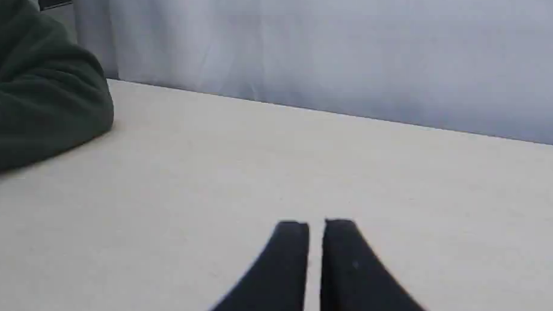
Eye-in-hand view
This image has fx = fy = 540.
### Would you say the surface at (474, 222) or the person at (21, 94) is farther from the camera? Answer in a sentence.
That would be the person at (21, 94).

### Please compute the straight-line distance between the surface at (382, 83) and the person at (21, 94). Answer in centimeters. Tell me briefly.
approx 45.9 cm

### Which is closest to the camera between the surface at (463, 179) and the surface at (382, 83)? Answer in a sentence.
I'd say the surface at (463, 179).

